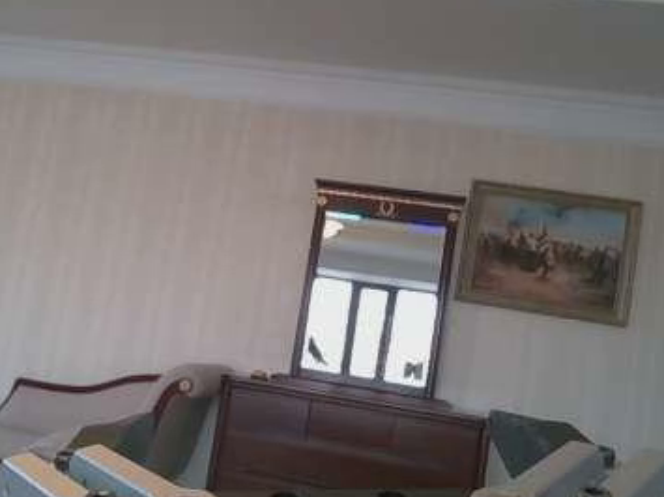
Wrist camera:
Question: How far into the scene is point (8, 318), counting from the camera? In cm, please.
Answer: About 373.6 cm.

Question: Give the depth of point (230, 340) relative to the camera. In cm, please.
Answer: About 367.2 cm.

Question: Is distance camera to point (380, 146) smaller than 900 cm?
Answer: Yep.

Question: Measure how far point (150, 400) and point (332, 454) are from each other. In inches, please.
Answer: About 31.6 in.

